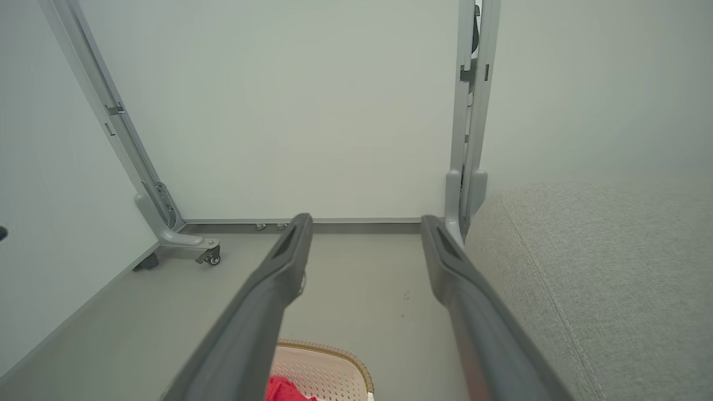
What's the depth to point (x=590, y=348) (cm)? 22.6 cm
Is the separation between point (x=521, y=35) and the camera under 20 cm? no
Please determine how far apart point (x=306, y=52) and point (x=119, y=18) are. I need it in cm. 50.7 cm
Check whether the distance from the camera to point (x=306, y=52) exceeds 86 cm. no
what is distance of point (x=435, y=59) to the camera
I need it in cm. 63.5 cm
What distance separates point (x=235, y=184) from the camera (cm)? 89.4 cm
